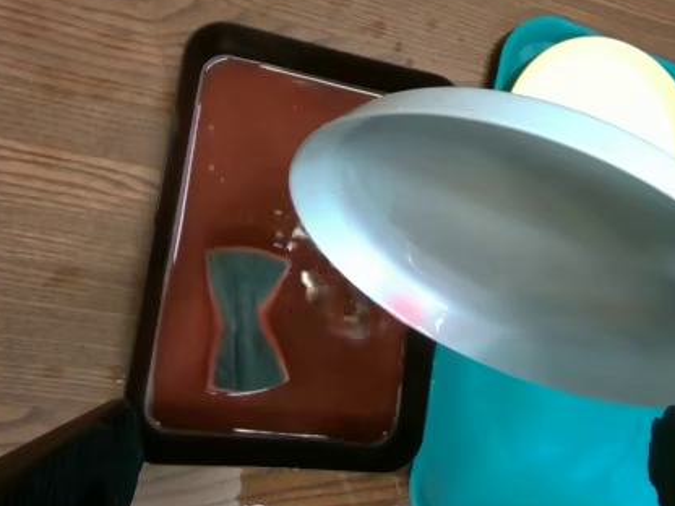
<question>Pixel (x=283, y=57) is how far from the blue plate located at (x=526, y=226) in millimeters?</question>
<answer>Somewhere around 237 millimetres.</answer>
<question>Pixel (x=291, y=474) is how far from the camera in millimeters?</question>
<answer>Pixel (x=291, y=474) sits about 373 millimetres away.</answer>
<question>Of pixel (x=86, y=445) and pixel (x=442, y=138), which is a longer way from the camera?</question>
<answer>Pixel (x=442, y=138) is further.</answer>
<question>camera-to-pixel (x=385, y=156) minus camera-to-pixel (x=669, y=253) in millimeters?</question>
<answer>Pixel (x=385, y=156) sits 32 millimetres further back.</answer>
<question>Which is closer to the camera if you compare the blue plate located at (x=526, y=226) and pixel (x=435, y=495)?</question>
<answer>The blue plate located at (x=526, y=226) sits closer.</answer>
